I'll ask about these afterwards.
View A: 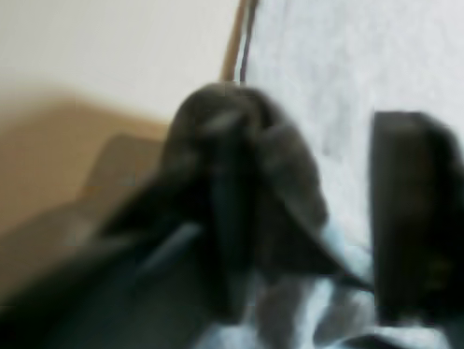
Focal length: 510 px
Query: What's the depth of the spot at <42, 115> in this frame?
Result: About 15 centimeters.
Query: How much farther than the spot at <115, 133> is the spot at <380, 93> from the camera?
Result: Just about 5 centimeters.
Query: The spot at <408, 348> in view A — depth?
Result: About 18 centimeters.
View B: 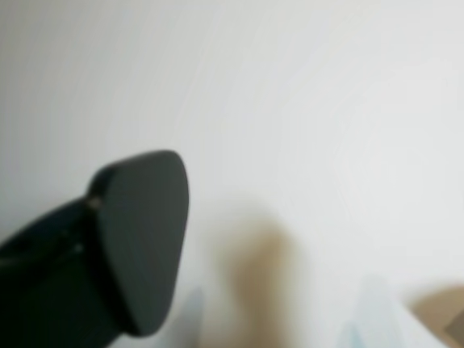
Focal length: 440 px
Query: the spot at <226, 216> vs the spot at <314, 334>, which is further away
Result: The farther one is the spot at <226, 216>.
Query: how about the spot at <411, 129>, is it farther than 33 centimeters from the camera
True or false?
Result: False
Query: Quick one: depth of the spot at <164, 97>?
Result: Close to 31 centimeters.
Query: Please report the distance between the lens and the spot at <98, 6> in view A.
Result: 17 centimeters from the camera.
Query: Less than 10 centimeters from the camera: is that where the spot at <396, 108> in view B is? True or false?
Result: False
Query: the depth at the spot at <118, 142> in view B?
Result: That's 32 centimeters.
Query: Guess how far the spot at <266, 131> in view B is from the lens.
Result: Roughly 26 centimeters from the viewpoint.
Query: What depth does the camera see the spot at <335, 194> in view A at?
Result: 18 centimeters or so.
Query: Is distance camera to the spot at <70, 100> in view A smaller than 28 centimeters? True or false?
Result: True
